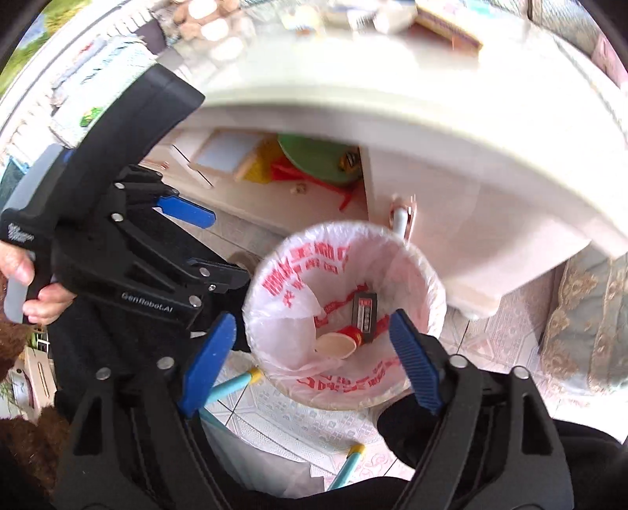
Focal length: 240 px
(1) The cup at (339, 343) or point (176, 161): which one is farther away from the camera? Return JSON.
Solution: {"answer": "point (176, 161)"}
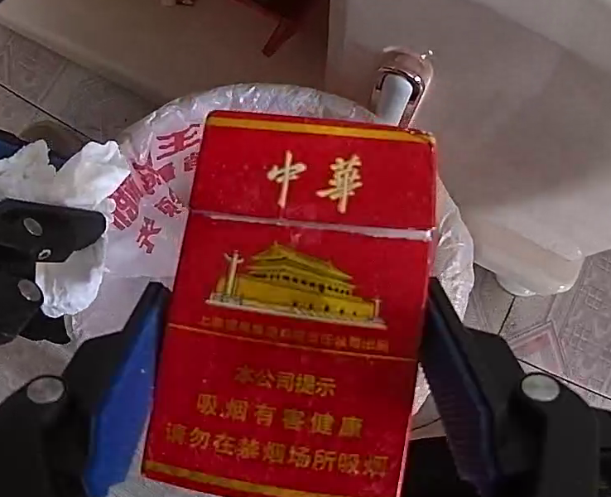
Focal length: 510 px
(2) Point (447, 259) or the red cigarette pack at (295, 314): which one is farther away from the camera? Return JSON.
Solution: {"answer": "point (447, 259)"}
